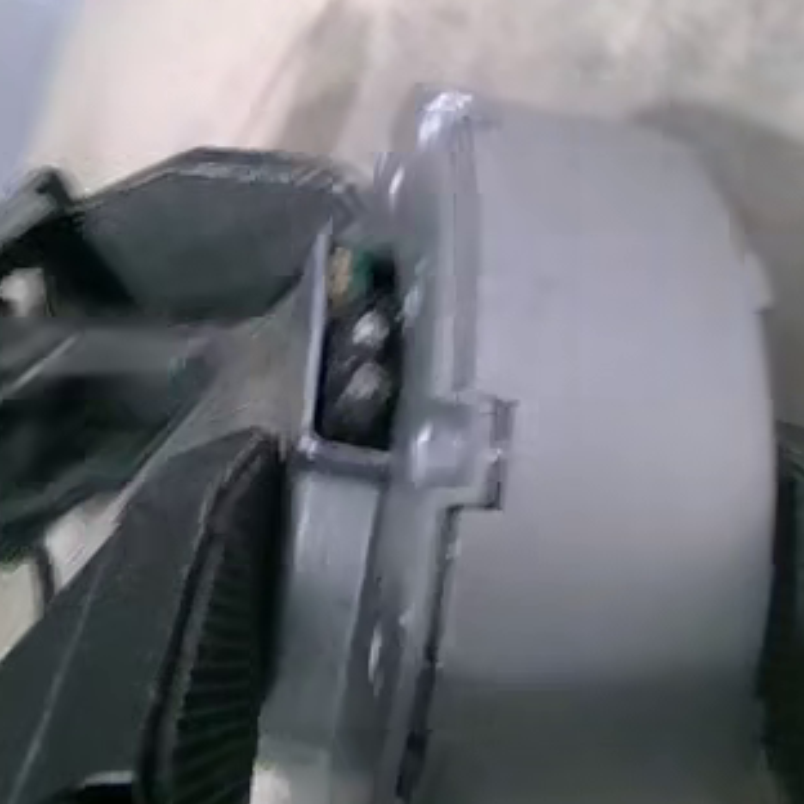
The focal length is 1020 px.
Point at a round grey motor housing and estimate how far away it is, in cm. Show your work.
Pixel: (508, 743)
Endpoints: (292, 522), (770, 560)
Apparent span = √((770 - 292)² + (560 - 522)²) = 480 px
Physical span ≈ 3.9 cm
Distance = focal length × physical span / apparent span = 1020 × 3.9 / 480 = 8.3 cm
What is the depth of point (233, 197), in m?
0.163
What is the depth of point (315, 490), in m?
0.086
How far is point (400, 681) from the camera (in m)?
0.076
